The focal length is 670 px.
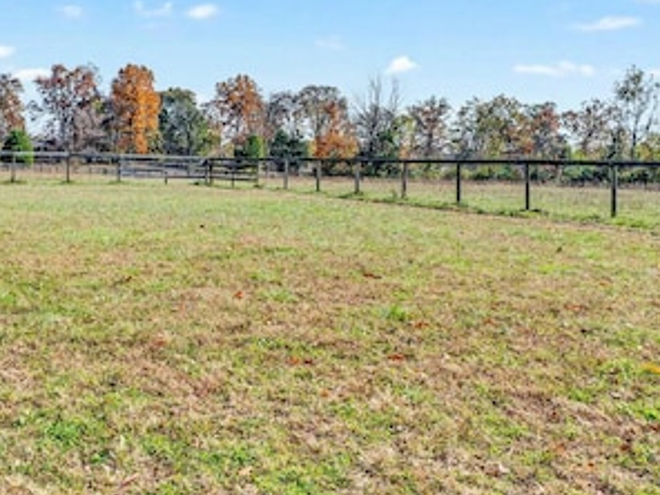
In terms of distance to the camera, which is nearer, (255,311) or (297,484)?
(297,484)

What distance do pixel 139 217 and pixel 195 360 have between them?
302 inches

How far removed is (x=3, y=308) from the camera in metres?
4.98

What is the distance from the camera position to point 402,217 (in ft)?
41.0

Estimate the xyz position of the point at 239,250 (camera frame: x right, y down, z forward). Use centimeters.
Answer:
(-110, 2, 799)

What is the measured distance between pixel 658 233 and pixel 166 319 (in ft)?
27.1

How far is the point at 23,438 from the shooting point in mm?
3005

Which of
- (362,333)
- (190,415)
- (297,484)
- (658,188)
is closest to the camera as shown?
(297,484)

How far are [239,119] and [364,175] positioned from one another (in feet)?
127

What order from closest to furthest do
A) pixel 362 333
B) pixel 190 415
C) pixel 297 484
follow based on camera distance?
pixel 297 484 < pixel 190 415 < pixel 362 333

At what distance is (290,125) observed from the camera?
59143 mm

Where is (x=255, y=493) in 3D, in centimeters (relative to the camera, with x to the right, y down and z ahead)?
(-31, 94, 271)

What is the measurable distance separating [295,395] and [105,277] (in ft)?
10.5

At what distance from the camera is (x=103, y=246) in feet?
26.0

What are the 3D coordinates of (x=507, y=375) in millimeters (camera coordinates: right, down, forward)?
(989, 714, 4159)

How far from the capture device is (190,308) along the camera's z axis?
525 cm

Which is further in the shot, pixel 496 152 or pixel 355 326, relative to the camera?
pixel 496 152

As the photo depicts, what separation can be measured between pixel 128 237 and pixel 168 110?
54.6 meters

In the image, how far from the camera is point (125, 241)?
329 inches

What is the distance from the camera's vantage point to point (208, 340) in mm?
4521

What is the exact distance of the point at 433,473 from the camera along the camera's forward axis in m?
2.97

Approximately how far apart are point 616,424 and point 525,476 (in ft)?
2.67

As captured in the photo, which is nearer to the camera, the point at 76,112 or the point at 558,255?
the point at 558,255
